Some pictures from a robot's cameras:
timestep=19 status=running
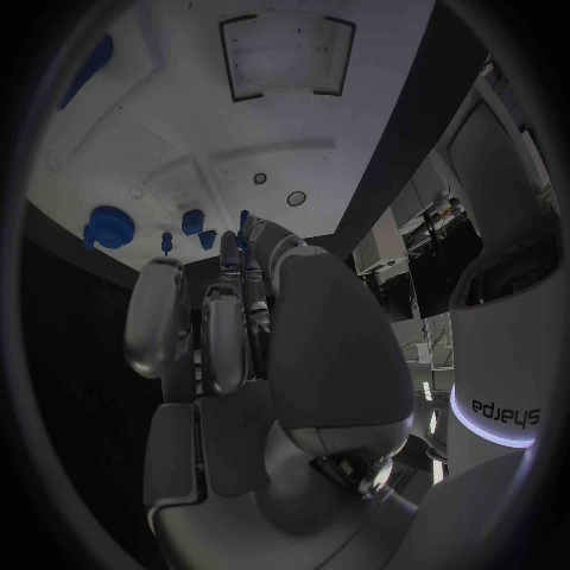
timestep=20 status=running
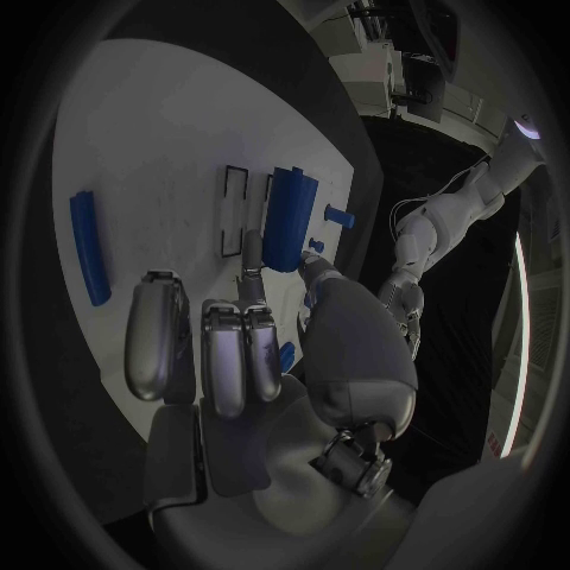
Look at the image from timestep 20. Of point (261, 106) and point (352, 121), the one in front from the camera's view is point (261, 106).
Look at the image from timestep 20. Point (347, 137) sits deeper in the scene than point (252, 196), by 0.101 metres.
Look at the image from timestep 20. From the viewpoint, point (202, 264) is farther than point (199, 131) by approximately 0.040 metres.
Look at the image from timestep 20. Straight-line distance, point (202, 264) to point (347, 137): 0.282 metres.
